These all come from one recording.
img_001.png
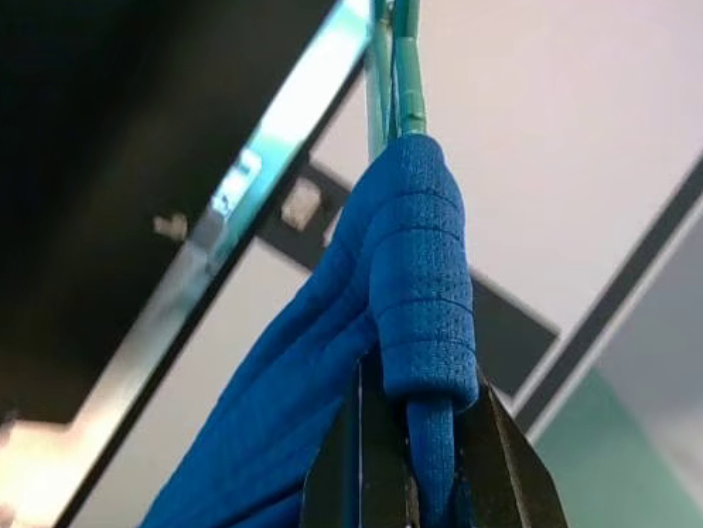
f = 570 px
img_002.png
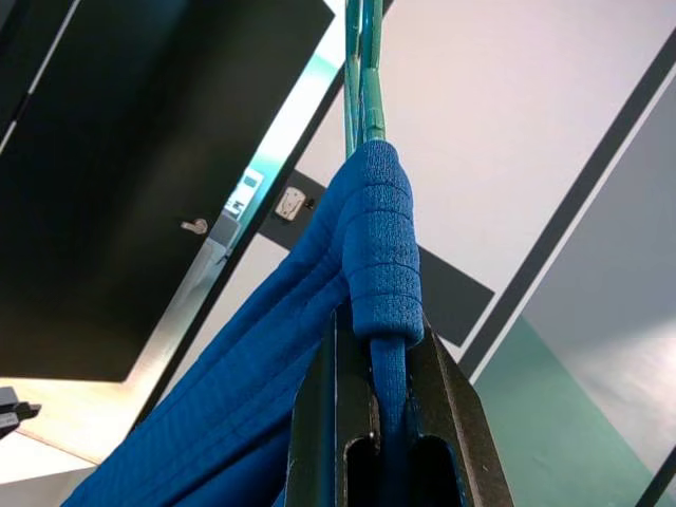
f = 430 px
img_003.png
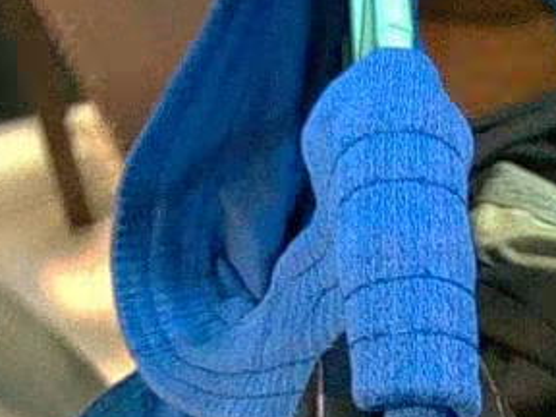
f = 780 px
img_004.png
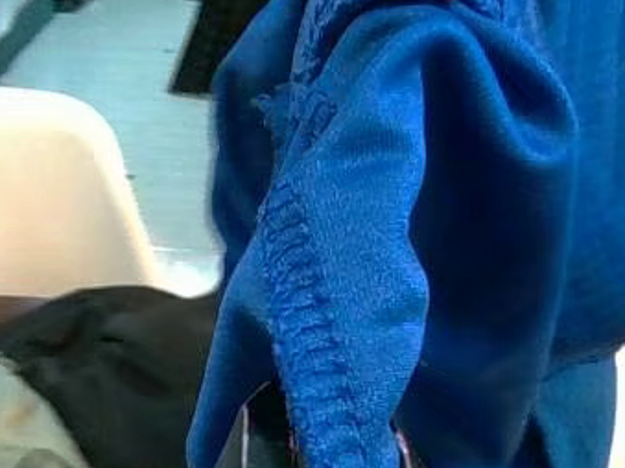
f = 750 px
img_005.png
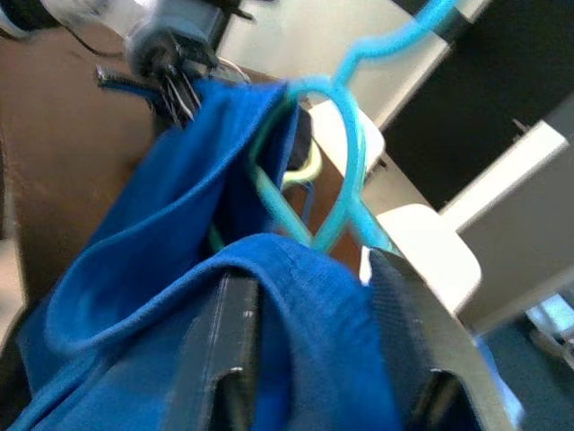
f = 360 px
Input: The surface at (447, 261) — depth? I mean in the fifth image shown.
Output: Maybe 87.0 cm.
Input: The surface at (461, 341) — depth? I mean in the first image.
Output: Around 7.9 cm.
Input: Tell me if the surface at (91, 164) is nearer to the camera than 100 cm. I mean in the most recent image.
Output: yes
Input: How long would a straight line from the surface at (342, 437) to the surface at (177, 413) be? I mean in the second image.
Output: Somewhere around 8.9 cm.
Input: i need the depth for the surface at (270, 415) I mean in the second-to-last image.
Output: Maybe 8.7 cm.
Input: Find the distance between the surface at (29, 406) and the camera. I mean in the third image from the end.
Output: 48.3 cm or so.
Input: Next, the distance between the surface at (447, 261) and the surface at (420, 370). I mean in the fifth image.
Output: About 88.2 cm apart.
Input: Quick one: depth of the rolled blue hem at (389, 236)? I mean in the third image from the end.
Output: The rolled blue hem at (389, 236) sits about 8.5 cm away.
